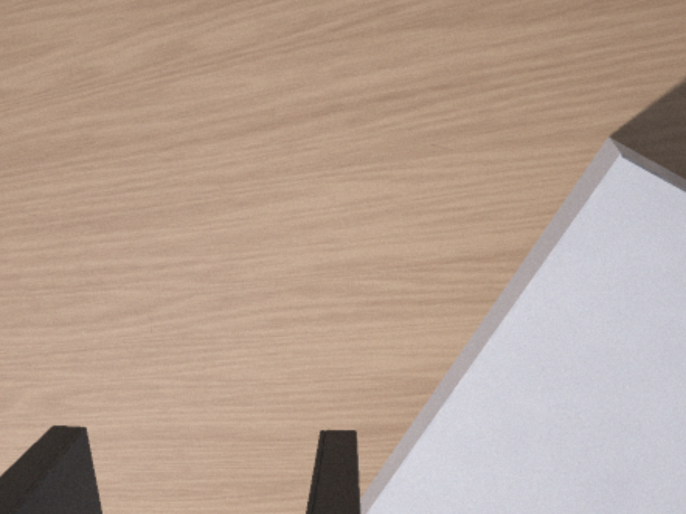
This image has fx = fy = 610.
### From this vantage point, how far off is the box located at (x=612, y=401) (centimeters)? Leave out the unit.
21.6

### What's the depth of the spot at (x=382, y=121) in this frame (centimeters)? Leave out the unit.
23.0

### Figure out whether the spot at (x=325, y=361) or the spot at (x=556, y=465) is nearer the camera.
spot at (x=556, y=465)

